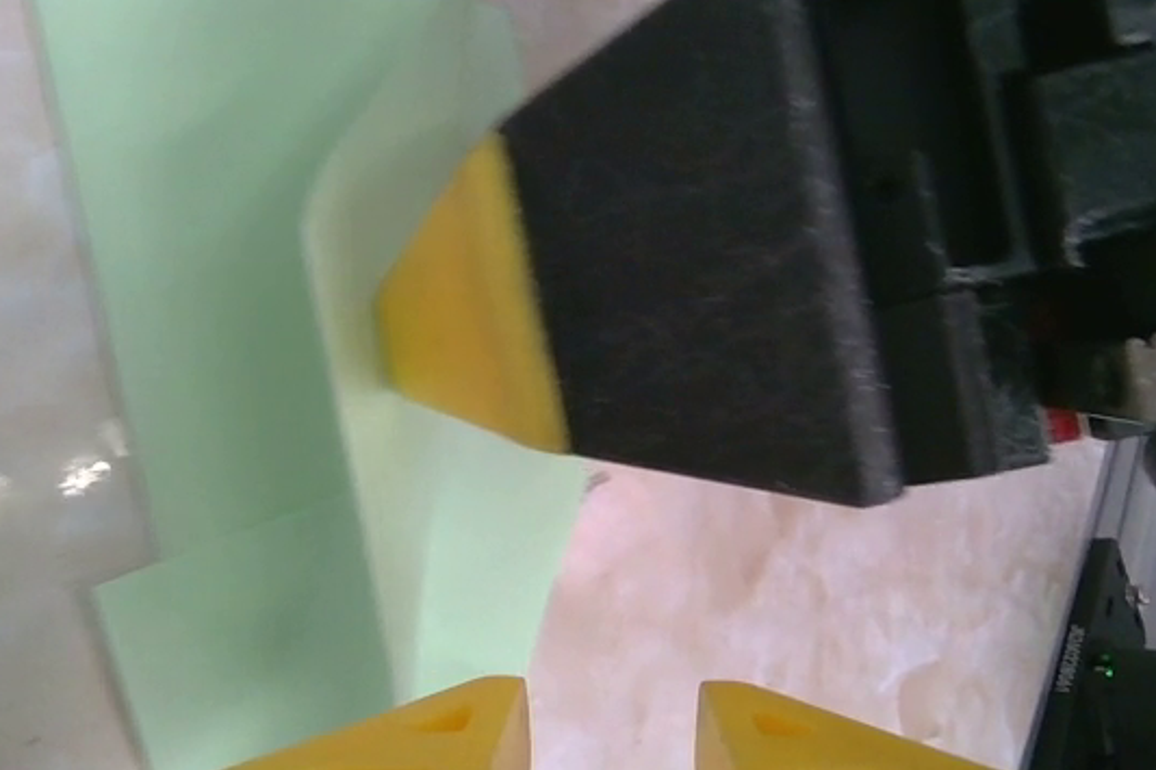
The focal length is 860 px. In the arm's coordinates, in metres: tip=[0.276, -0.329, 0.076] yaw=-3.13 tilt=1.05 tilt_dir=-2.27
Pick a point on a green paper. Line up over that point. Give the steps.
Green paper: pixel (211, 315)
Spot straight below the gripper: (318, 693)
Error right in the picture ≈ -0.024 m
Error up in the picture ≈ 0.055 m
Picture right, in the arm's axes = (cos(yaw), sin(yaw)) = (cos(-3.13), sin(-3.13)) = (-1.000, -0.012)
Picture up, in the arm's axes = (-sin(yaw), cos(yaw)) = (0.012, -1.000)
Move = error right * picture right + error up * picture up = -0.024 * (-1.000, -0.012) + 0.055 * (0.012, -1.000) = (0.025, -0.055) m
New position = tip + move = (0.276, -0.329) + (0.025, -0.055) = (0.301, -0.384) m
Distance to move = sqrt(0.025^2 + (-0.055)^2) = 0.060 m
Lined up already (within 0.02 m)? 0.060 >= 0.02, so no
